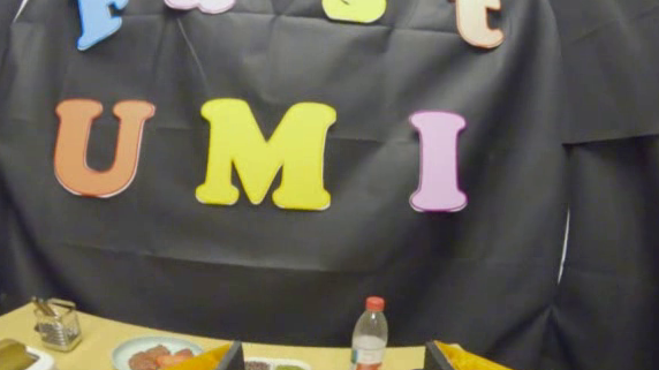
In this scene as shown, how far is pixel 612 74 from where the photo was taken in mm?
763

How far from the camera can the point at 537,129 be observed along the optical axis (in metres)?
0.967

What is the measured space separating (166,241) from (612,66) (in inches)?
52.70

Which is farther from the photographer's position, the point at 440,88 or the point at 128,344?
the point at 440,88

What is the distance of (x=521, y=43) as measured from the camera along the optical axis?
0.986 metres

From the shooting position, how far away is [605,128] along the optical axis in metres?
0.803

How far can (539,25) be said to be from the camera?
0.990 metres

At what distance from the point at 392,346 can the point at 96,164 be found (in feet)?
3.326

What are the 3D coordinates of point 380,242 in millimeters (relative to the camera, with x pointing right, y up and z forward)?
(134, -174, 959)

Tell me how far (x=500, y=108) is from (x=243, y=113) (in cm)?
72.4

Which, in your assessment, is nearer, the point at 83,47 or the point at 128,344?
the point at 128,344

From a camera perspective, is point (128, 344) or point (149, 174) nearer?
point (128, 344)

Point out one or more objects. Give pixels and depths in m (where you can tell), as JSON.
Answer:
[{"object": "red cap", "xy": [375, 304], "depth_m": 0.609}, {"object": "small glass jar", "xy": [59, 323]}]

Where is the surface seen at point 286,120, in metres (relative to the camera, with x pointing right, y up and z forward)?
(-0.114, 0.192, 0.953)

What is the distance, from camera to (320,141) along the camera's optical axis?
37.88 inches

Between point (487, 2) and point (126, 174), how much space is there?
125.3cm

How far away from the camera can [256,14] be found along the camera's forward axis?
94.5 centimetres

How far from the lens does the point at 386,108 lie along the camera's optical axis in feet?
3.233
